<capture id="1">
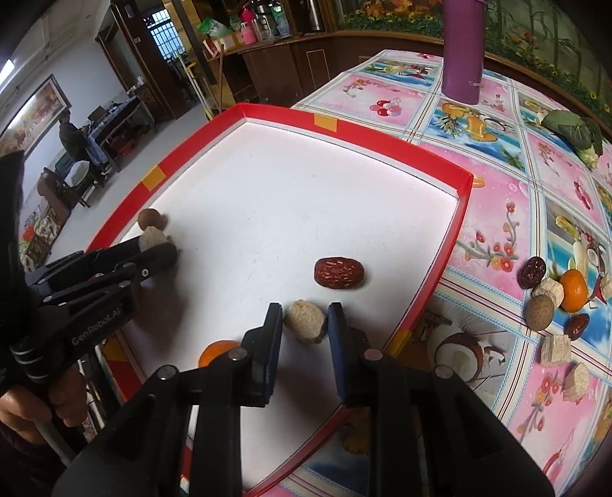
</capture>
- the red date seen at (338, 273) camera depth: 4.9 in
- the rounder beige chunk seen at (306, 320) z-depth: 4.5 in
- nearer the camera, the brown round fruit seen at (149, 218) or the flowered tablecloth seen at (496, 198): the flowered tablecloth
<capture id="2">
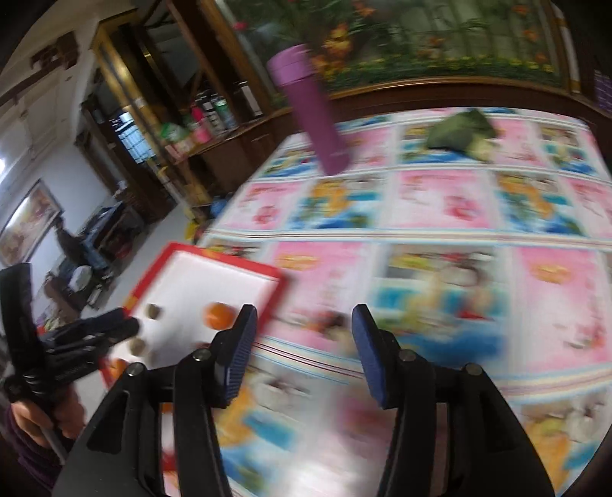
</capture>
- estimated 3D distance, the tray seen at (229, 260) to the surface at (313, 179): 8.3 in
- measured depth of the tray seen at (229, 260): 11.6 in
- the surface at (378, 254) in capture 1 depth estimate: 5.6 in
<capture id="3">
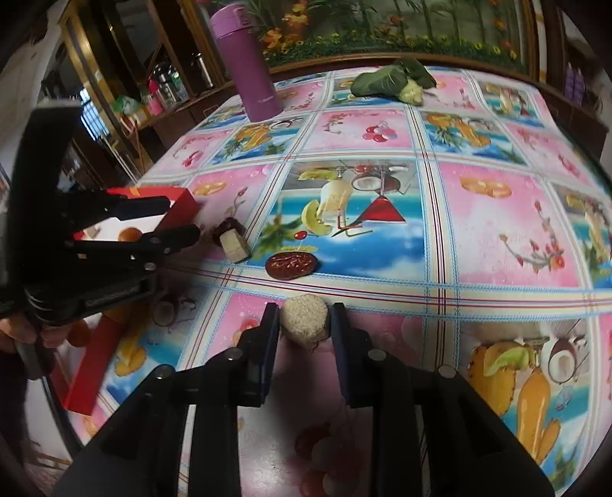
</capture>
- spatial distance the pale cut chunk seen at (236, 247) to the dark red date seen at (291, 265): 1.7 in
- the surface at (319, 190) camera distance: 7.8 in
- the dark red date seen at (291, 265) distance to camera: 5.6 in
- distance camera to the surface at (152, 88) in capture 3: 47.8 in
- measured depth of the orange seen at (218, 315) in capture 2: 9.0 in
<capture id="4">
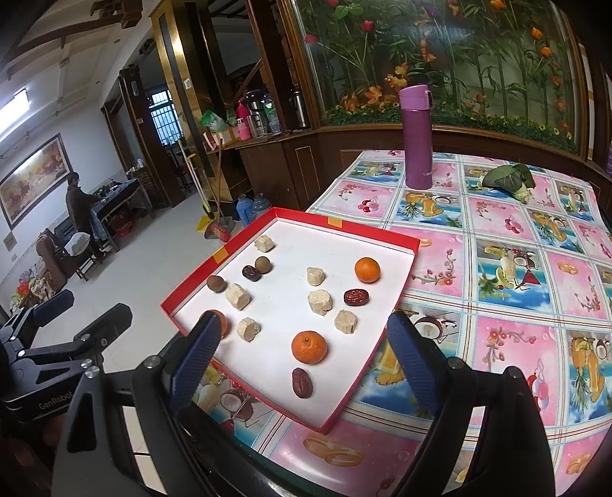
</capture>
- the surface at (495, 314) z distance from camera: 7.8 in
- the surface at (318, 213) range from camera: 17.1 in
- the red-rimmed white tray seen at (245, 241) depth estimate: 15.1 in
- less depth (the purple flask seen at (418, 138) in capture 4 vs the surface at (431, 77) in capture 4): the purple flask seen at (418, 138) in capture 4
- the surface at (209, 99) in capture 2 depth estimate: 54.9 in
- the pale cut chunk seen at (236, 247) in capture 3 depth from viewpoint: 6.2 in
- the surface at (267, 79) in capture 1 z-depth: 47.7 in
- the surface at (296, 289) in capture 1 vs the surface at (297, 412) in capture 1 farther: the surface at (296, 289) in capture 1
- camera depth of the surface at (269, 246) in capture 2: 12.6 in
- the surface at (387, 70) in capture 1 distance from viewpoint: 12.0 in
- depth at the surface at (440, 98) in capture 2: 30.9 in
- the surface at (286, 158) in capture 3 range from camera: 9.6 in
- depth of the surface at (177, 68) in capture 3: 39.2 in
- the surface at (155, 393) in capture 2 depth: 2.5 in
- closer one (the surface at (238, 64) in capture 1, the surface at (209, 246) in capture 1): the surface at (209, 246) in capture 1
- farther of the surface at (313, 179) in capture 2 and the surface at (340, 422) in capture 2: the surface at (313, 179) in capture 2
